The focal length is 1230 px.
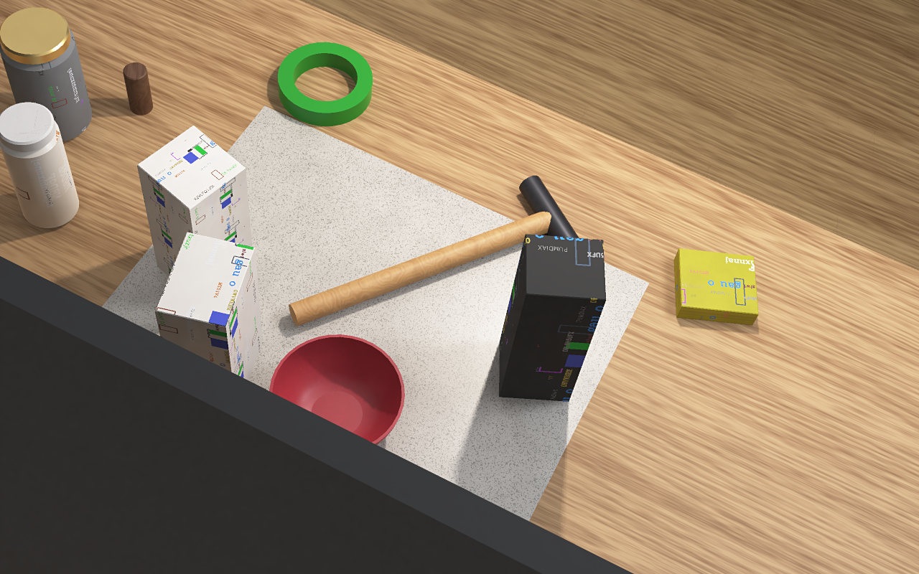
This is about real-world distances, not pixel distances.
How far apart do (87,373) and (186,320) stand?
1.533 feet

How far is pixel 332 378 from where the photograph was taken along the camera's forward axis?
1.26 meters

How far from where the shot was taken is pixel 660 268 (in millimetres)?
1384

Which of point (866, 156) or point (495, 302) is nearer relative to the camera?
point (495, 302)

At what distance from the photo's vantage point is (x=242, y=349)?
118.8cm

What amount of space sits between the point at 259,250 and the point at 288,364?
0.567 ft

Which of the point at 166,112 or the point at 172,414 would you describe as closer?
the point at 172,414

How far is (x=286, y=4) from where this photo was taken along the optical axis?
1.55 meters

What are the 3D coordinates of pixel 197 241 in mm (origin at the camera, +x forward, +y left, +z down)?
(1136, 242, -42)

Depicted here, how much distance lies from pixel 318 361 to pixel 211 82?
41.5 centimetres

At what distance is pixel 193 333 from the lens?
1.11 metres

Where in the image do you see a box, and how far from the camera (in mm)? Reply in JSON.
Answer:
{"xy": [213, 303], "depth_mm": 1102}

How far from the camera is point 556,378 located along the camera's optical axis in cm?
123.9

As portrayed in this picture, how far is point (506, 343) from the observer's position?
4.070 ft

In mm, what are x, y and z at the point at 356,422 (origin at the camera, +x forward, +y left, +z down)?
(1240, 104, 137)

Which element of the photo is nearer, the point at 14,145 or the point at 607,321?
the point at 14,145

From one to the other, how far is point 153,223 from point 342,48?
0.37 metres

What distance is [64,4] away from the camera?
1514 millimetres
